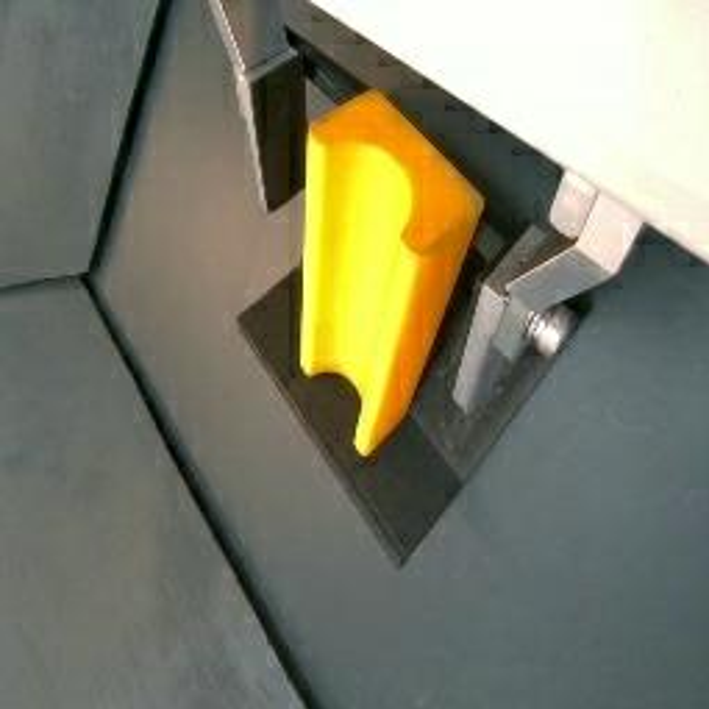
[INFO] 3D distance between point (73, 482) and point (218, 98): 8.7 inches
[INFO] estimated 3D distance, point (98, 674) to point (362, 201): 10.6 inches
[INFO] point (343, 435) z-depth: 7.9 inches
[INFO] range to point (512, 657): 7.7 inches
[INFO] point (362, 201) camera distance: 5.5 inches
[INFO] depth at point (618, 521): 6.7 inches
